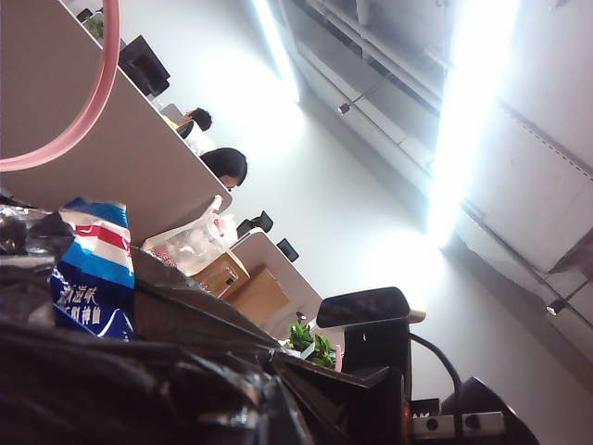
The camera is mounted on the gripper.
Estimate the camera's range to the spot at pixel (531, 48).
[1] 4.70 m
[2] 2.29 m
[2]
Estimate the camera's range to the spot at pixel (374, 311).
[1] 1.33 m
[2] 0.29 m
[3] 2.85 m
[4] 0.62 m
[2]
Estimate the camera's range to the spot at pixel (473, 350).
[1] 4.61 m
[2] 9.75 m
[1]
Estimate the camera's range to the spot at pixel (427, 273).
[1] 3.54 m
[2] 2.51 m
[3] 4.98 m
[3]
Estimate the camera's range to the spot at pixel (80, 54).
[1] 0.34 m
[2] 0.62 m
[2]
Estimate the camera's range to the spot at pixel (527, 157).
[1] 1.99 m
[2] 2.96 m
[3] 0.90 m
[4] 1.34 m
[2]
